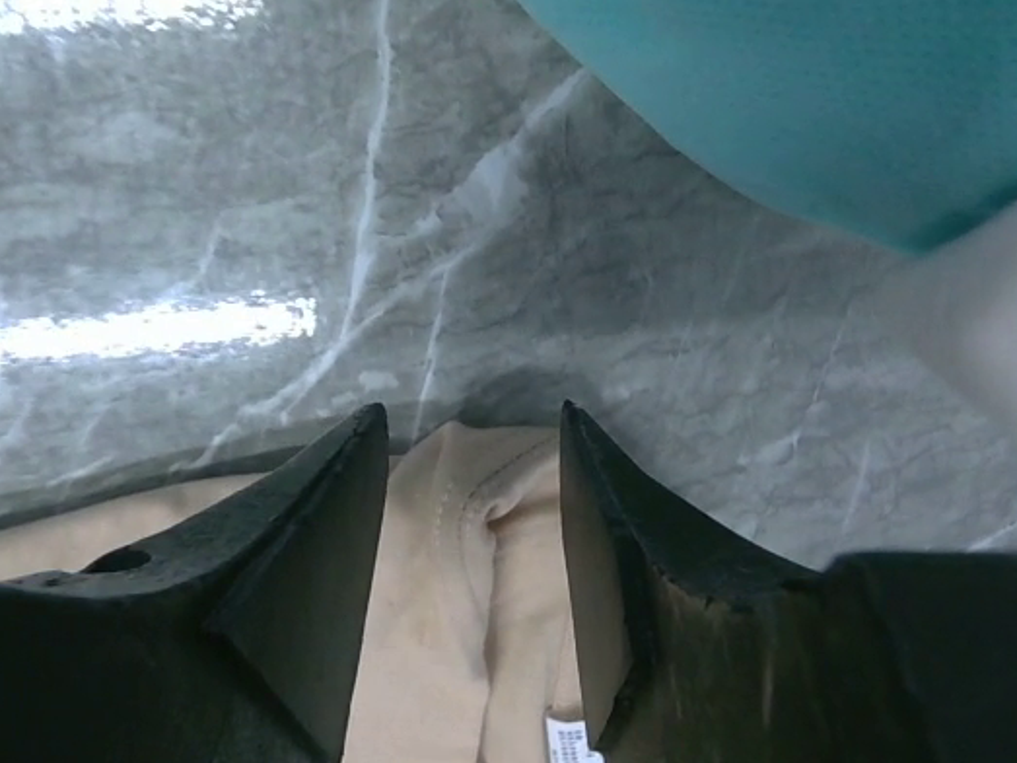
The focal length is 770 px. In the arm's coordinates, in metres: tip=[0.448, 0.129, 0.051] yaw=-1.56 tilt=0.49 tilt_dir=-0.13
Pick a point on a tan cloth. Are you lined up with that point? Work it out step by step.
Tan cloth: pixel (467, 654)
Where the gripper would land: (465, 350)
Gap right in the image ~ -0.001 m
Gap up in the image ~ -0.083 m
Image right, in the arm's axes = (cos(yaw), sin(yaw)) = (cos(-1.56), sin(-1.56)) = (0.011, -1.000)
Image up, in the arm's axes = (-sin(yaw), cos(yaw)) = (1.000, 0.011)
Move = gap right * image right + gap up * image up = -0.001 * (0.011, -1.000) + (-0.083) * (1.000, 0.011) = (-0.083, 0.000) m
Target = tip + move = (0.448, 0.129) + (-0.083, 0.000) = (0.365, 0.129) m
Length of the move = sqrt((-0.083)**2 + 0.000**2) = 0.083 m
Lined up (within 0.02 m)? 0.083 >= 0.02, so no
